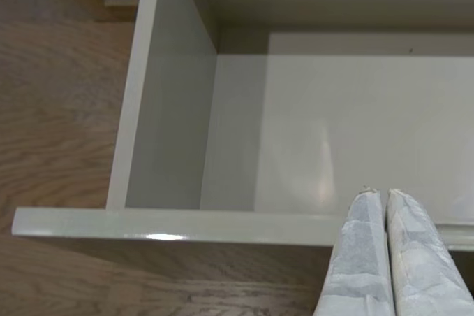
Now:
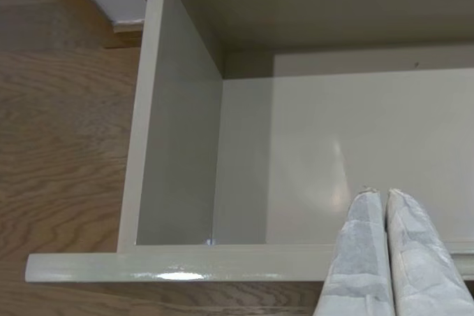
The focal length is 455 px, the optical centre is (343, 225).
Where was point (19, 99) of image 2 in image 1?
[3, 68]
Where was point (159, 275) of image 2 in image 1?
[148, 235]
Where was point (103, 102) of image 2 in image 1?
[91, 76]
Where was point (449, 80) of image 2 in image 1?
[442, 68]
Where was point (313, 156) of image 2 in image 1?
[304, 135]
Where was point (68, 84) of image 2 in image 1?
[55, 56]
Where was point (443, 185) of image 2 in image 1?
[431, 170]
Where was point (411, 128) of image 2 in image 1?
[402, 113]
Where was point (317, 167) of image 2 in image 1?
[308, 146]
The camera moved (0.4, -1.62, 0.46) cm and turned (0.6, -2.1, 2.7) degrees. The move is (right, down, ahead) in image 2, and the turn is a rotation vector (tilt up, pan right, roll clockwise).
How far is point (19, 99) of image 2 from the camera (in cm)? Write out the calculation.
Same point in image 1: (3, 68)
Lens distortion: too large to triangulate
Depth by eye ≈ 103.0 cm
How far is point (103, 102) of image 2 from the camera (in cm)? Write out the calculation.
Same point in image 1: (91, 76)
Lens distortion: small
Without the rotation = (91, 76) rotated by (-0.6, 2.1, -2.7) degrees = (107, 95)
Disparity in y = 95 - 102 = -7 px, too small to triangulate
Depth by eye ≈ 100.6 cm
